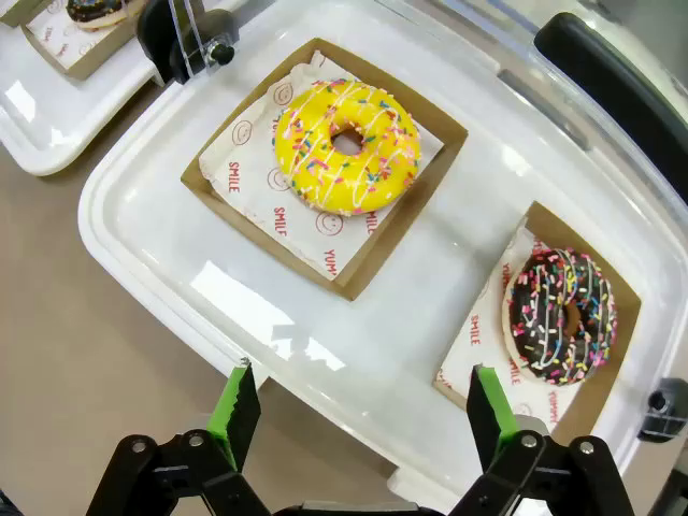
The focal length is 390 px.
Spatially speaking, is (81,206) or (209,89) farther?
(209,89)

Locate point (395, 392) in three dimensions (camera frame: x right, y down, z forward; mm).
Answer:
(33, 82, 244)

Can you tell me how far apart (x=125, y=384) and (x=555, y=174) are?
1.191 feet

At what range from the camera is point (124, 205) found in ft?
0.769

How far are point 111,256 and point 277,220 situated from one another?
112 mm

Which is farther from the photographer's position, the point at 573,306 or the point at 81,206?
the point at 573,306

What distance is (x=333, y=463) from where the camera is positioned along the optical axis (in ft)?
0.784

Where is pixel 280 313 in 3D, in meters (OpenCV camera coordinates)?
(-0.041, 0.029, 0.244)

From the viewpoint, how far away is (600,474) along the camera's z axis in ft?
0.235

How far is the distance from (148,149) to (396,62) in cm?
19.8

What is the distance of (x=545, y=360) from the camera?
0.719ft

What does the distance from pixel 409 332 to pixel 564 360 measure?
106mm

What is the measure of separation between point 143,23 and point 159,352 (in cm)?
22.6

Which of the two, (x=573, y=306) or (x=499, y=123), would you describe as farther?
(x=499, y=123)

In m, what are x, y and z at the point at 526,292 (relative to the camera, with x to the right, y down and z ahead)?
(0.115, 0.016, 0.230)

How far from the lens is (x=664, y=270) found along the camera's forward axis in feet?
0.926

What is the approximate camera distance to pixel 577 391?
0.255 meters

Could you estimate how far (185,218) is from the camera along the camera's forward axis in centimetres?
24.4

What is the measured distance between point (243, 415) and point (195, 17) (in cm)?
22.3

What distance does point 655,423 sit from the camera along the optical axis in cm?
22.0

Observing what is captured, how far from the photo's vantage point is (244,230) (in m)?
0.241
